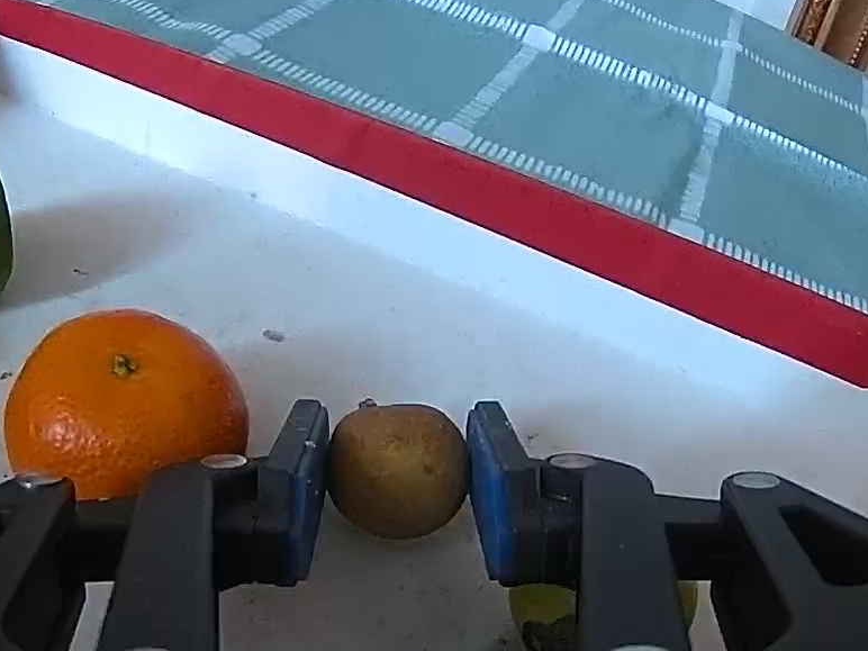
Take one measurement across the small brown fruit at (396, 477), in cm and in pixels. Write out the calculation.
Actual size ≈ 2.1 cm
Opposite edges: (393, 539), (401, 405)
Size in pixels = √((401 − 393)² + (539 − 405)²) = 134 px
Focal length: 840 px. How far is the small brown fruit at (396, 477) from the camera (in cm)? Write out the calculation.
Depth = focal length × actual size ÷ size in pixels = 840 × 2.1 ÷ 134 = 13.2 cm
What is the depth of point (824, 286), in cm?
26.6
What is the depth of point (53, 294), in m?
0.186
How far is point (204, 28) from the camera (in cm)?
32.0
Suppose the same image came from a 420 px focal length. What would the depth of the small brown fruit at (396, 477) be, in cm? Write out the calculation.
Depth = focal length × actual size ÷ size in pixels = 420 × 2.1 ÷ 134 = 6.6 cm
